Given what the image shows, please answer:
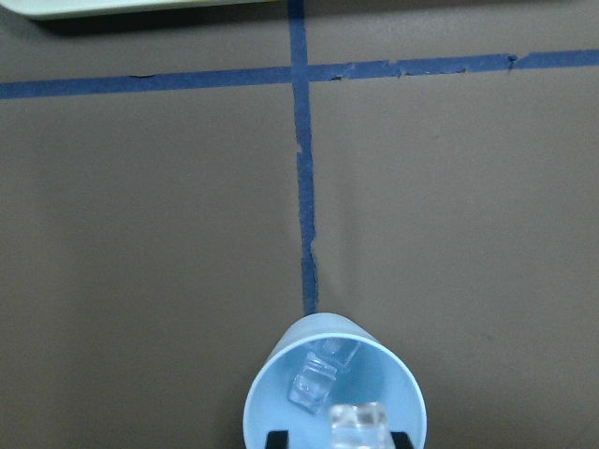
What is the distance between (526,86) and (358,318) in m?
0.171

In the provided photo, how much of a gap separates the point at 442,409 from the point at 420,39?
0.734 feet

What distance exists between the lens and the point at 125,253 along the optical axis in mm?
263

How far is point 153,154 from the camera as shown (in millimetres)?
261

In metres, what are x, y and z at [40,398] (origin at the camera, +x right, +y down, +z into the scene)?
(-0.161, 0.109, 0.267)

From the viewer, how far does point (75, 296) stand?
265mm

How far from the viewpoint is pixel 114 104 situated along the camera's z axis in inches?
10.25

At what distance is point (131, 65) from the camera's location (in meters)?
0.259

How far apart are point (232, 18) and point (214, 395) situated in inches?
9.00

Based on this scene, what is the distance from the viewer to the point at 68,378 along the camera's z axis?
0.266m

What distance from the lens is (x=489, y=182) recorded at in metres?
0.260

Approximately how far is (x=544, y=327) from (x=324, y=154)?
0.170 metres

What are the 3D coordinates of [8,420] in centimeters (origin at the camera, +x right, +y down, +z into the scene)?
(-18.2, 12.3, 26.8)

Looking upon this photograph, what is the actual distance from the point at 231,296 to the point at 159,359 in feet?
0.195

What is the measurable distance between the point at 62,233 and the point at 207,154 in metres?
0.101

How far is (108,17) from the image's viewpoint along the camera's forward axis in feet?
0.848

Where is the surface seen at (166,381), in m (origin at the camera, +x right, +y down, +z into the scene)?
(-0.083, 0.097, 0.266)

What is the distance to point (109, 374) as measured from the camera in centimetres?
26.6
